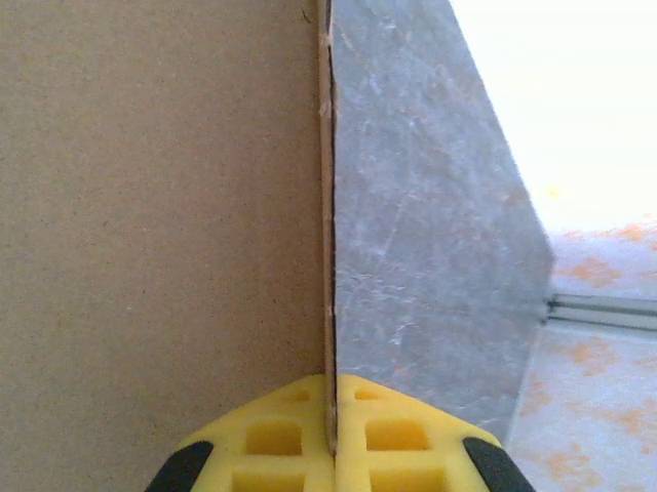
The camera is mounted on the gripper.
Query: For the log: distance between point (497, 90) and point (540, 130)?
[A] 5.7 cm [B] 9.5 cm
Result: A
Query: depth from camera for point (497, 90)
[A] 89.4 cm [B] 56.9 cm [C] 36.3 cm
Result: C
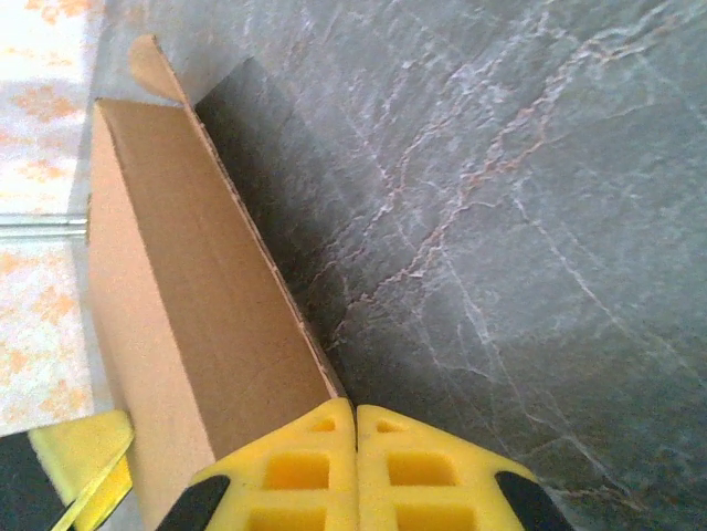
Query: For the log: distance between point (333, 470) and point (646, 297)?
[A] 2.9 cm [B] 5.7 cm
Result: B
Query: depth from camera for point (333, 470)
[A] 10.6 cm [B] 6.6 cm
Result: B
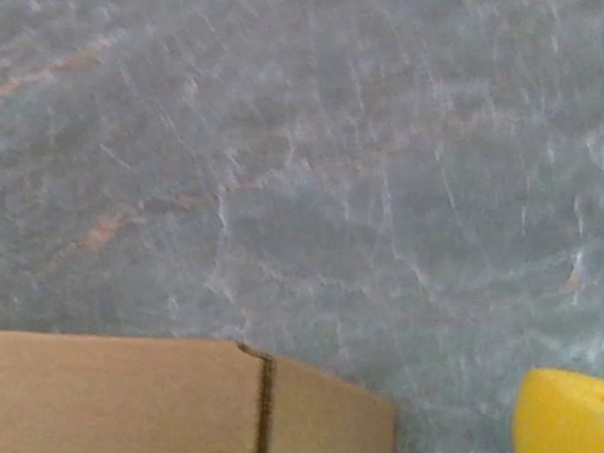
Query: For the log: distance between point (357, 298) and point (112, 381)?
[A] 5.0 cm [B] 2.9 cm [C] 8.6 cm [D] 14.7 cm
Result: D
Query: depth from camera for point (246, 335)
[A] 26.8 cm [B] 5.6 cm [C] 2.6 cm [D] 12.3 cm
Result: A
